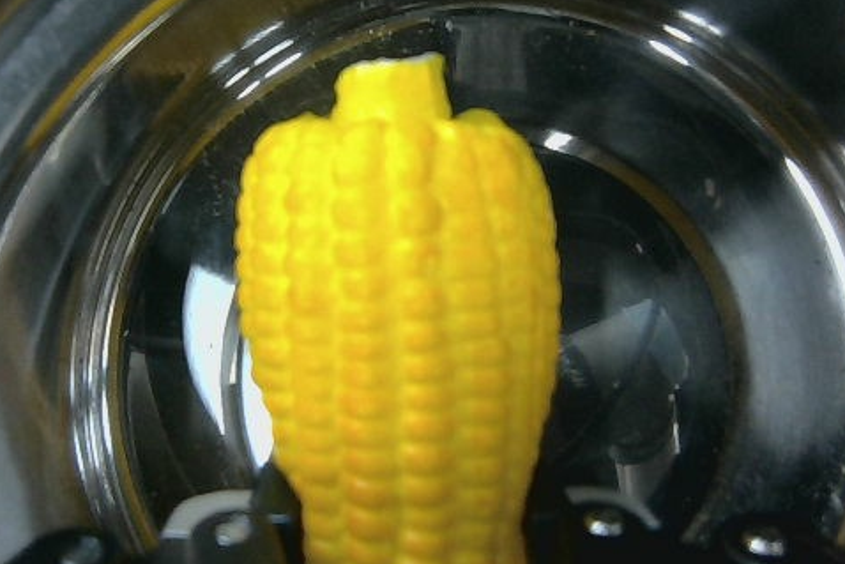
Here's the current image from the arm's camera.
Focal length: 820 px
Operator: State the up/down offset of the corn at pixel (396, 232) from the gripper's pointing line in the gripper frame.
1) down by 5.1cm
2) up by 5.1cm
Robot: 2) up by 5.1cm
